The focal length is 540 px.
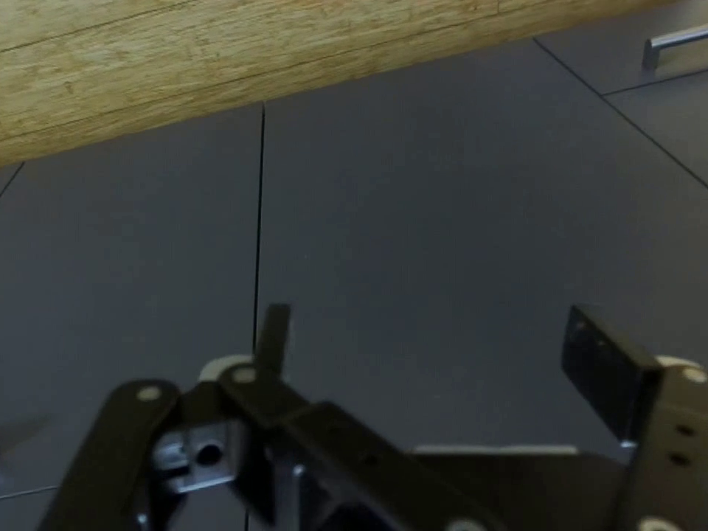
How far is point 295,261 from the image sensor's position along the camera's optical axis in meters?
0.524

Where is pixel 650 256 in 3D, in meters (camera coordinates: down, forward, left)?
(-0.007, 0.439, -0.232)

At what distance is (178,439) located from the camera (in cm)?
10.7

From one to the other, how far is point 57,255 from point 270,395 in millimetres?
623

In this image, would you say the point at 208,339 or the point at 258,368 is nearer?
the point at 258,368

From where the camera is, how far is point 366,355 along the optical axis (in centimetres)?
41.3

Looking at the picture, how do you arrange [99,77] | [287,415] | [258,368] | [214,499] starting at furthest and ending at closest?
[99,77] → [214,499] → [258,368] → [287,415]

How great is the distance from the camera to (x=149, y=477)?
8.9cm

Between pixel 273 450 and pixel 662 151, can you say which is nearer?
pixel 273 450

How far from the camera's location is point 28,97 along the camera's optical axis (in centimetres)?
87.9

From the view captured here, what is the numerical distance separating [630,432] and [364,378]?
27.1cm

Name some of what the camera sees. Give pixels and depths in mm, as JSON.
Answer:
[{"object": "wooden floor", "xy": [145, 66], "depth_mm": 877}]

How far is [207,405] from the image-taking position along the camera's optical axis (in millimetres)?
112

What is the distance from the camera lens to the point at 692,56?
2.224 ft

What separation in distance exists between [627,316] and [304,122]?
513 millimetres

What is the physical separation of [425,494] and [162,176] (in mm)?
726

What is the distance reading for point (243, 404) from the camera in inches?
4.18

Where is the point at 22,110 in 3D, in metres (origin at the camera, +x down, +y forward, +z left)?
(-0.263, 0.893, 0.564)
